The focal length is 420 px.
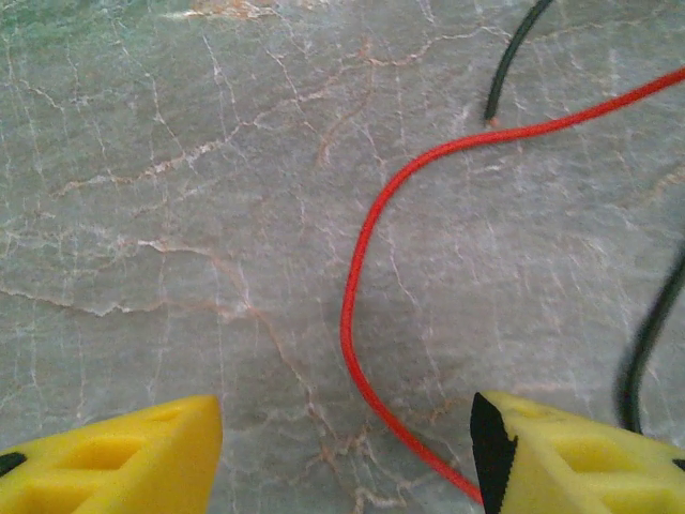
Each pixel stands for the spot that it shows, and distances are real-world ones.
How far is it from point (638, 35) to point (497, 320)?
0.327ft

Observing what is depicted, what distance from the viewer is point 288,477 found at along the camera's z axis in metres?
0.124

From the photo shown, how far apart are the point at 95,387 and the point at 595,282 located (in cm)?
15.6

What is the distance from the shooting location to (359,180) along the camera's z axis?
0.433 ft

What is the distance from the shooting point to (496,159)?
0.425 ft

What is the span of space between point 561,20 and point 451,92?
4.2cm

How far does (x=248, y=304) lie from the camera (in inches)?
5.12

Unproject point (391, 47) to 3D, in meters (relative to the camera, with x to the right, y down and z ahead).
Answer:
(0.017, -0.068, 0.136)

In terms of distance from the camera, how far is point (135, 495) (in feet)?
0.198

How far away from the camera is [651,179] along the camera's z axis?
125 mm

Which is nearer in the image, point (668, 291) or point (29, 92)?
point (668, 291)

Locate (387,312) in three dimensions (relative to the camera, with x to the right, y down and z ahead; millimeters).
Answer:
(15, 16, 127)

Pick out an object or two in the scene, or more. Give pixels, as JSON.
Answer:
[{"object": "red strand", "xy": [350, 290]}, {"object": "black strand", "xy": [504, 60]}]

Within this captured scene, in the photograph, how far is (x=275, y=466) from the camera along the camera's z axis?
124 millimetres

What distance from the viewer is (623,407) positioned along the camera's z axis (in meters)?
0.119

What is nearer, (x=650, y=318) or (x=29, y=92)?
(x=650, y=318)

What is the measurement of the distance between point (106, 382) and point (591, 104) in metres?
0.174
